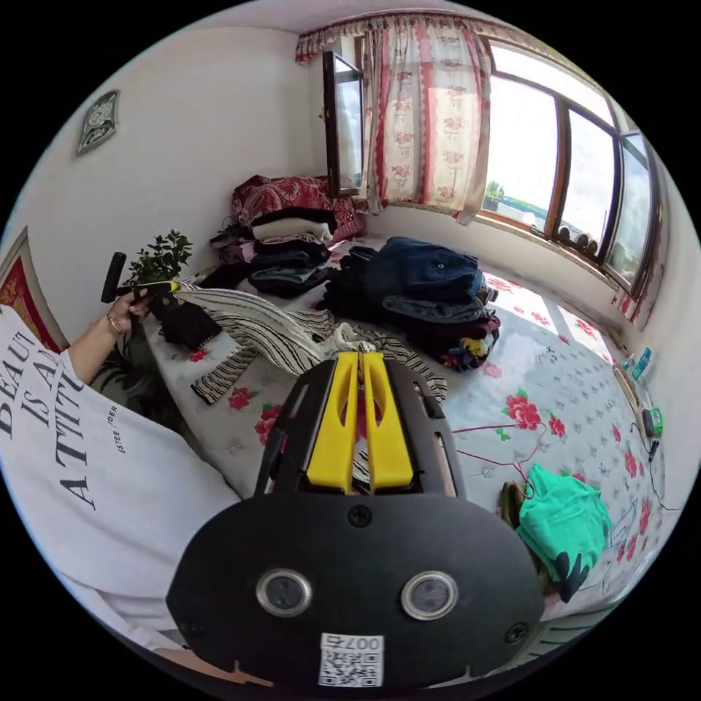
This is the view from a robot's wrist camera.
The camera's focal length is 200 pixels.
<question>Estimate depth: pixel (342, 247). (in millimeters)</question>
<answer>1544</answer>
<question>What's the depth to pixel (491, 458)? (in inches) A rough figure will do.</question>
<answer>17</answer>
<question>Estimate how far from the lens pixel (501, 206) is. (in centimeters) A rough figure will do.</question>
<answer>118</answer>
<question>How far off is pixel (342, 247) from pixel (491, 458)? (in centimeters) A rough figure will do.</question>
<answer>167</answer>
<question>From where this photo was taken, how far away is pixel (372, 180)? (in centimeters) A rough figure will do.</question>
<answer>142</answer>
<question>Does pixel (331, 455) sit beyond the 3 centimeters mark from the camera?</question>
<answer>Yes.</answer>
